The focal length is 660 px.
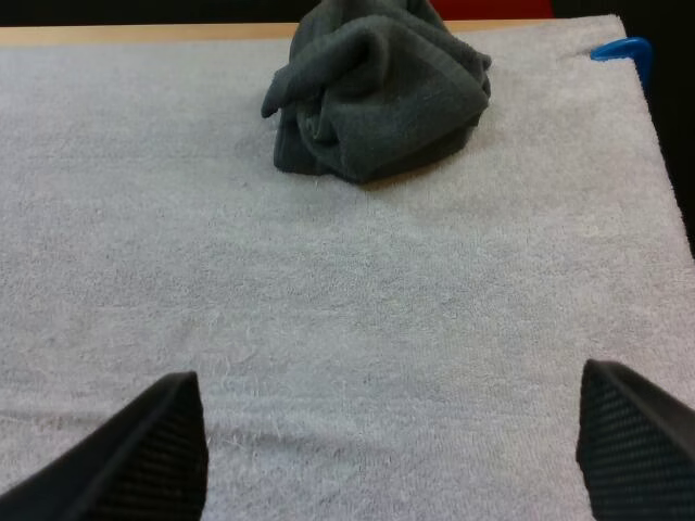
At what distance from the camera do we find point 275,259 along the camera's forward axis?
453mm

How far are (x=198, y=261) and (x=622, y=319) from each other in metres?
0.28

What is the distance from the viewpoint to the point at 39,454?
0.36 metres

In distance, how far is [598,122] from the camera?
0.52 metres

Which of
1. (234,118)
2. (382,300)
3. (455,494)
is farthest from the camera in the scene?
(234,118)

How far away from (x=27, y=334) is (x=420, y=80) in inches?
12.21

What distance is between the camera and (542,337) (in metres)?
0.39

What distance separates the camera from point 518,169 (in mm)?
495

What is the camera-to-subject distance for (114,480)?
3.13 inches

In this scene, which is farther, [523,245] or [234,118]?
[234,118]

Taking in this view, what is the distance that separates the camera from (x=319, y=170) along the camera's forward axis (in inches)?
19.96

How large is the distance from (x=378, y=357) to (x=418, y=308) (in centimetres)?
4.4

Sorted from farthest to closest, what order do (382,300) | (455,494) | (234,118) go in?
1. (234,118)
2. (382,300)
3. (455,494)

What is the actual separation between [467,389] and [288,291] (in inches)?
5.28

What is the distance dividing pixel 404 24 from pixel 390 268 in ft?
0.60

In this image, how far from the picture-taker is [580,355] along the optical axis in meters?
0.38

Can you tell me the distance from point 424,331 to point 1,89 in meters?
0.51

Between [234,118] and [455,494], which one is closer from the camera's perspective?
[455,494]

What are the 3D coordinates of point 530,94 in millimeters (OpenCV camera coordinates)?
(147, -148, 559)

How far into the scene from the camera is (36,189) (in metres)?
0.53

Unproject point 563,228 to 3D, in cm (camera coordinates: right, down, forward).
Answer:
(14.0, -2.9, 44.8)

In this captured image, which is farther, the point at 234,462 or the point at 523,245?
the point at 523,245

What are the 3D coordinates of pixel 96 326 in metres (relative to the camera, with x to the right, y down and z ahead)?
(-0.166, 0.035, 0.425)
